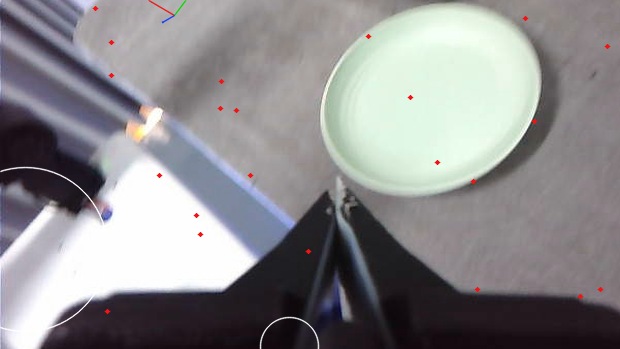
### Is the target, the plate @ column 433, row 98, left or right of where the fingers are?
right

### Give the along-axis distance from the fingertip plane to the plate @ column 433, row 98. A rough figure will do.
29 centimeters

